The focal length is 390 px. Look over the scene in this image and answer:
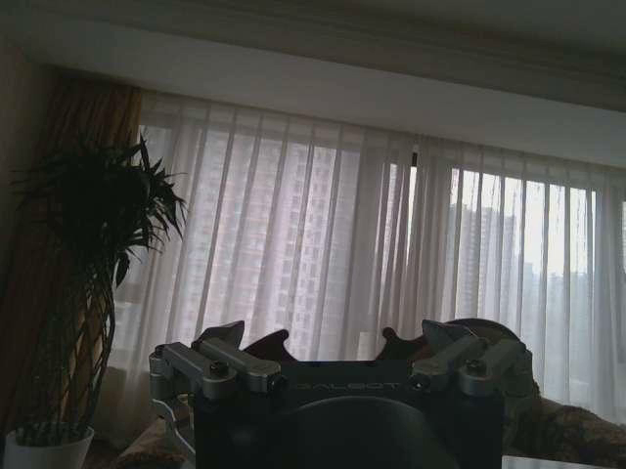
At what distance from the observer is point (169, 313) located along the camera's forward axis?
2.503 meters

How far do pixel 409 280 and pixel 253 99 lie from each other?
63.32 inches

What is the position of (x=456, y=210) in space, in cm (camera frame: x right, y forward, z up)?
(103.5, 282.3, 20.8)

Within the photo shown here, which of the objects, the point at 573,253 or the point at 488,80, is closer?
the point at 488,80

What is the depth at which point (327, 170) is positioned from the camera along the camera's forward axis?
2744 millimetres

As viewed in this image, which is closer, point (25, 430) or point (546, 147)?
point (25, 430)

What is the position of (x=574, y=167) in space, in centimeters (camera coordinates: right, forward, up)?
(201.0, 296.4, 55.2)

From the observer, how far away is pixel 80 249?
176.3cm

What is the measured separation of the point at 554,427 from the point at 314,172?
6.478 ft

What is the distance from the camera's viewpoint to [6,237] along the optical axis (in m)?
2.282

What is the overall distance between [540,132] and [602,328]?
5.064 ft

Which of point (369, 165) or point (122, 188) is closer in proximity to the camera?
point (122, 188)

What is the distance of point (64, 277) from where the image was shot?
2.304 metres

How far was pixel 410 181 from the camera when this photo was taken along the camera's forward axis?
282.5 cm

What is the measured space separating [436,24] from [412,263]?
1.482 meters

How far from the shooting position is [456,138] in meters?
2.653

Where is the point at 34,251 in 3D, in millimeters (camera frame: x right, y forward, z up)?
(-1702, 2317, -78)

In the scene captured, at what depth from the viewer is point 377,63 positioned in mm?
1920

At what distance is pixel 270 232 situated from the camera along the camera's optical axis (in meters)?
2.635

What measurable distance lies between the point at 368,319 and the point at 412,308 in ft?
1.056

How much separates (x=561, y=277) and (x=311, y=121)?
2161 millimetres
